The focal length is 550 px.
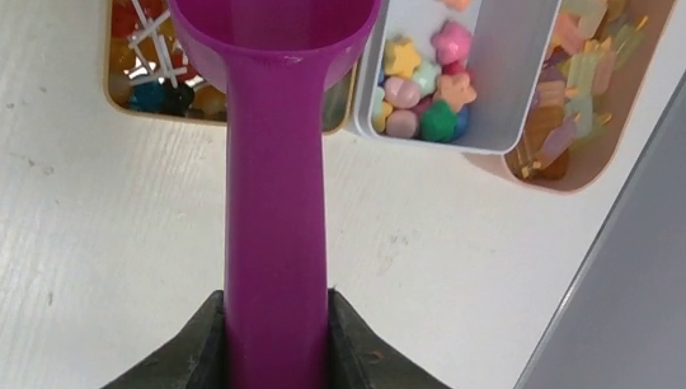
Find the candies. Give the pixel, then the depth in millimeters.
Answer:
(436, 70), 328 millimeters

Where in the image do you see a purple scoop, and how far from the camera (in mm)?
[275, 115], 130 mm

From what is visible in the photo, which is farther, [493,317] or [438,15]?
[493,317]

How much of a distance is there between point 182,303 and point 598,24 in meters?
0.309

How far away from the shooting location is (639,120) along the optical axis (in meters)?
0.442

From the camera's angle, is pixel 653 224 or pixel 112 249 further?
pixel 653 224

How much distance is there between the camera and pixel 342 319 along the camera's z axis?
0.116 meters

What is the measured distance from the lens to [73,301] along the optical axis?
11.01 inches

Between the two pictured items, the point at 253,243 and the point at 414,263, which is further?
the point at 414,263

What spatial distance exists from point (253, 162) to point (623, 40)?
0.328 m

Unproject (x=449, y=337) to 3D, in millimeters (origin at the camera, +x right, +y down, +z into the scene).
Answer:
(78, 108, 416)

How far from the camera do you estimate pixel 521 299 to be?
1.446 feet

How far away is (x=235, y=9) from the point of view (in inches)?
6.46

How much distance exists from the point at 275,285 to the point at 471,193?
29.2 centimetres

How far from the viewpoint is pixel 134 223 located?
0.284m

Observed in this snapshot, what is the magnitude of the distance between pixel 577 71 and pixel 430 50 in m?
0.096

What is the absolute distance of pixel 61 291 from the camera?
275mm

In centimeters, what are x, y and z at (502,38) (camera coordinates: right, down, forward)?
(8.7, -8.6, 32.3)

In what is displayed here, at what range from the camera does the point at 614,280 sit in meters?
0.518
